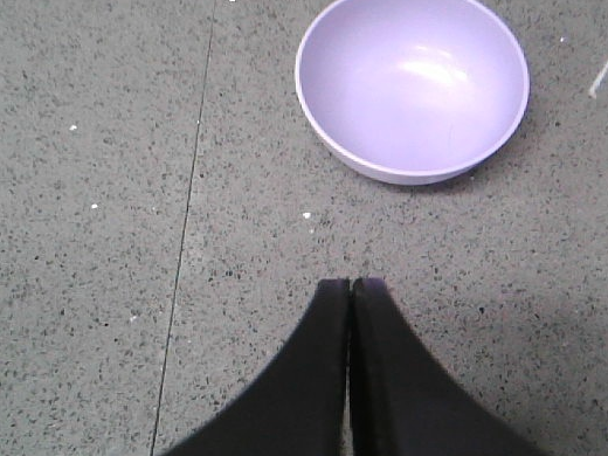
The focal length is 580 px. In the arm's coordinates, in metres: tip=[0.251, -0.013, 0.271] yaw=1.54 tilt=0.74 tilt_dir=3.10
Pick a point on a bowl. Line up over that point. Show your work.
Bowl: at (412, 80)
Where the gripper would land: (339, 370)
Offset right in the image ≈ 0.043 m
Offset up in the image ≈ 0.179 m
Image right, in the arm's axes = (cos(yaw), sin(yaw)) = (cos(1.54), sin(1.54)) = (0.031, 1.000)
Image up, in the arm's axes = (-sin(yaw), cos(yaw)) = (-1.000, 0.031)
Move = offset right × image right + offset up × image up = 0.043 × (0.031, 1.000) + 0.179 × (-1.000, 0.031) = (-0.178, 0.049) m
Target = tip + move = (0.251, -0.013) + (-0.178, 0.049) = (0.073, 0.036) m
Distance to move = √((-0.178)² + 0.049²) = 0.185 m
Lined up before the move (within 0.02 m)? 0.185 ≥ 0.02, so no
